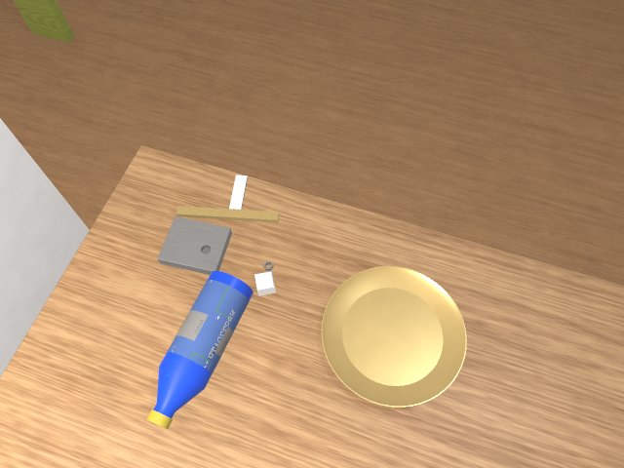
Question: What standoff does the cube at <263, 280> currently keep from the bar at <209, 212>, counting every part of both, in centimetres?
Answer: 9.4

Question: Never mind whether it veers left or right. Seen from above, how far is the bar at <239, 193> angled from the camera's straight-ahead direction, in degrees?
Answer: 6

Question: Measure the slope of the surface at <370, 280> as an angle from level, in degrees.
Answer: 23

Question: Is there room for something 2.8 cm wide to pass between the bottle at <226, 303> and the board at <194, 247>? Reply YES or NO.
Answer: NO

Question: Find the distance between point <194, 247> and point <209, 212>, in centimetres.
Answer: 6.9

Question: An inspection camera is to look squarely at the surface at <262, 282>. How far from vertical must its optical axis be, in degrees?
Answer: 1

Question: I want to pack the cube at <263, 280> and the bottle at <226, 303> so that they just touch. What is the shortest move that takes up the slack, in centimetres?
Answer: 0.8

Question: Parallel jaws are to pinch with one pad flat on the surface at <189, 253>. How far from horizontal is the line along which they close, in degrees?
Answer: 90

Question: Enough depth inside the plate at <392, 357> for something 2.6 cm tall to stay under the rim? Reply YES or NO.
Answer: NO

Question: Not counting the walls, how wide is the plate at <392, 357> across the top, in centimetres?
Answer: 20.0

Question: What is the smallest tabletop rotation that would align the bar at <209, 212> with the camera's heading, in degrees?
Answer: 86

